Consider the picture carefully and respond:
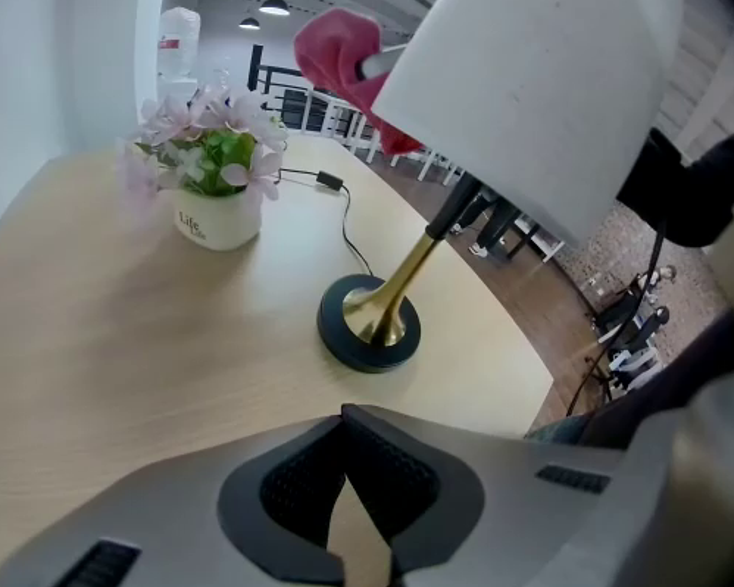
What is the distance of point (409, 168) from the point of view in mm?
3545

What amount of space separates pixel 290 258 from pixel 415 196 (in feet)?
9.353

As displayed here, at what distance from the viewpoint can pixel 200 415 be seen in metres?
0.145

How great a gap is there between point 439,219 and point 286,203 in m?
0.316

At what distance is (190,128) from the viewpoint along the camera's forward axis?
12.6 centimetres

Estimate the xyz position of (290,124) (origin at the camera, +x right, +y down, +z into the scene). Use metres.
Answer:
(-1.153, -2.747, 2.930)

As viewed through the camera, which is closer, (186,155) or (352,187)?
(186,155)

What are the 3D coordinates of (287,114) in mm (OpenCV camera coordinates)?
(-1189, -2910, 2849)

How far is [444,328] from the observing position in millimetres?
329

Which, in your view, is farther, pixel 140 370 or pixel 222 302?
pixel 222 302

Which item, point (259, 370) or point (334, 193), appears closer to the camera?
point (259, 370)

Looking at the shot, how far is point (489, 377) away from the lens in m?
0.302

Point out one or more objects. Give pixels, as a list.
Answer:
- cloth [339,47]

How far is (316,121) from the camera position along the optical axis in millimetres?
2842

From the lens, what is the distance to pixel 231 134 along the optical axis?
0.527 feet

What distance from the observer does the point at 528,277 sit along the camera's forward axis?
269.0cm

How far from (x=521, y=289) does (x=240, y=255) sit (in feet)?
9.447

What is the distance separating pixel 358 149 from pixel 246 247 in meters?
3.733
